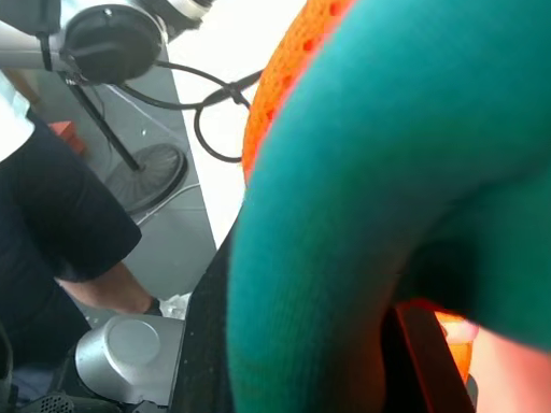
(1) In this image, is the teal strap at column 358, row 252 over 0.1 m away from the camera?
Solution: no
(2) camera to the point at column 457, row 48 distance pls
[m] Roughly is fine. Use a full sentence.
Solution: In camera coordinates, the point at column 457, row 48 has a depth of 0.04 m.
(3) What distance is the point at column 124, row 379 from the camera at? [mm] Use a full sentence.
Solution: The z-distance from the camera to the point at column 124, row 379 is 379 mm.
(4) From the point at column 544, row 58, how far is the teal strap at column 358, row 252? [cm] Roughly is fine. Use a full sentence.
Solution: The segment joining the point at column 544, row 58 and the teal strap at column 358, row 252 has a length of 3 cm.
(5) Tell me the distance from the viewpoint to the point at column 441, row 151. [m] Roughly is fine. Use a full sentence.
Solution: The distance between the lens and the point at column 441, row 151 is 0.05 m.
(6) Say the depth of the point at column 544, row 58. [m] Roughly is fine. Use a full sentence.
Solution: In camera coordinates, the point at column 544, row 58 has a depth of 0.04 m.
